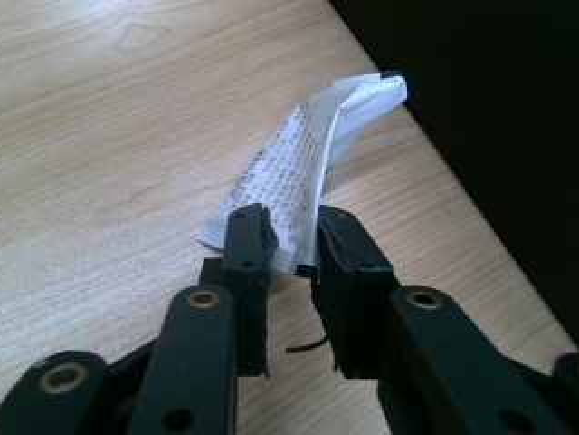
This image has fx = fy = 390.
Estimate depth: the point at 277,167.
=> 4.5 inches, roughly.
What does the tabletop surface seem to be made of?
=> Wood or wood-look laminate
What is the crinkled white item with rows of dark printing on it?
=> A small packet or sachet
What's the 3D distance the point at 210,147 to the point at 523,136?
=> I get 3.8 inches.
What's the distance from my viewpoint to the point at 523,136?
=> Its depth is about 4.8 inches.
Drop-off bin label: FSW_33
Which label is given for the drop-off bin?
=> The drop-off bin is labelled FSW_33.
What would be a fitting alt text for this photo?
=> A black two-fingered gripper holds a small printed packet above a light tabletop.
